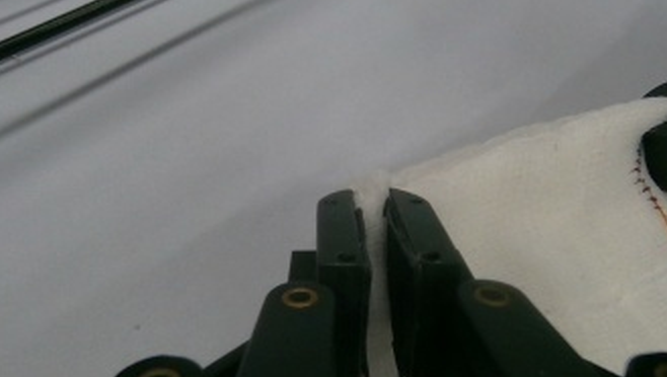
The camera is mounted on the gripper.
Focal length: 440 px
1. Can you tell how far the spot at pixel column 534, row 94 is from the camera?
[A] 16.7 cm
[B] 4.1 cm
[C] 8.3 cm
A
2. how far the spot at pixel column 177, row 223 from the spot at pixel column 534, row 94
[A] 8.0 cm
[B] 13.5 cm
B
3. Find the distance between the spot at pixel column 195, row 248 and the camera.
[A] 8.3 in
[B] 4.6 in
B
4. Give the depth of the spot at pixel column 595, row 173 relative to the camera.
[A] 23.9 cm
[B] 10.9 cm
B
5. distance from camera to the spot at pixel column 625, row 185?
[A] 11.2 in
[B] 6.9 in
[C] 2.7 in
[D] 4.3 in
D
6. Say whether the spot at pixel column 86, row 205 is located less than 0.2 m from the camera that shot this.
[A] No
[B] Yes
B
